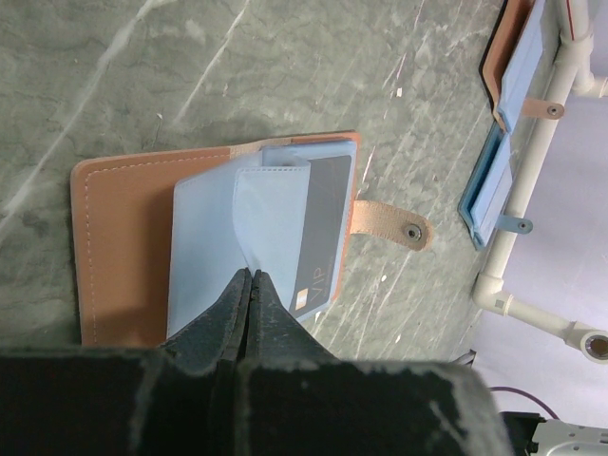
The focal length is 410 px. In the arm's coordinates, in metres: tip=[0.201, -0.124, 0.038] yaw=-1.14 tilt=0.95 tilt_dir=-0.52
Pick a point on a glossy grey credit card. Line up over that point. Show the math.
Glossy grey credit card: at (327, 203)
Going straight down, the gripper lands at: (214, 260)
Offset right in the picture ≈ 0.070 m
Offset up in the picture ≈ 0.007 m
Picture right, in the arm's axes = (cos(yaw), sin(yaw)) = (cos(-1.14), sin(-1.14)) = (0.418, -0.909)
Picture up, in the arm's axes = (-sin(yaw), cos(yaw)) = (0.909, 0.418)
Move = offset right · picture right + offset up · picture up = 0.070 · (0.418, -0.909) + 0.007 · (0.909, 0.418) = (0.036, -0.061) m
New position = tip + move = (0.201, -0.124) + (0.036, -0.061) = (0.237, -0.185) m
Length of the move = √(0.036² + (-0.061)²) = 0.071 m
Lined up before moving (within 0.02 m)? 0.071 ≥ 0.02, so no
